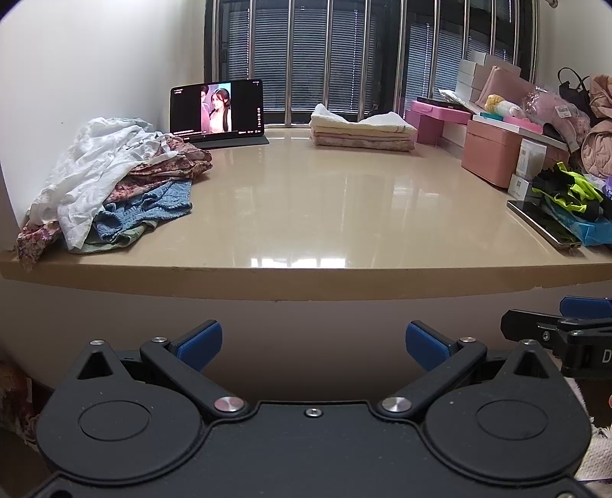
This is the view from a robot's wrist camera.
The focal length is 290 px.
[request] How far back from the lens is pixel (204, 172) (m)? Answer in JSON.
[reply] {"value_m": 0.507}
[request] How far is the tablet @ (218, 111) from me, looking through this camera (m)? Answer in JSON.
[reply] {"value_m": 0.745}
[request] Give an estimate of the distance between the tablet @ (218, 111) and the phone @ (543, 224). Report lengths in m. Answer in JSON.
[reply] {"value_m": 0.858}
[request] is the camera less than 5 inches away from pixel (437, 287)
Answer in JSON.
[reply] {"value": false}
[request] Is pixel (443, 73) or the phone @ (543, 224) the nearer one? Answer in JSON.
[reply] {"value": "phone @ (543, 224)"}
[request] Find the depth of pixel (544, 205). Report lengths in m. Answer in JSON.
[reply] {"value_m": 0.442}
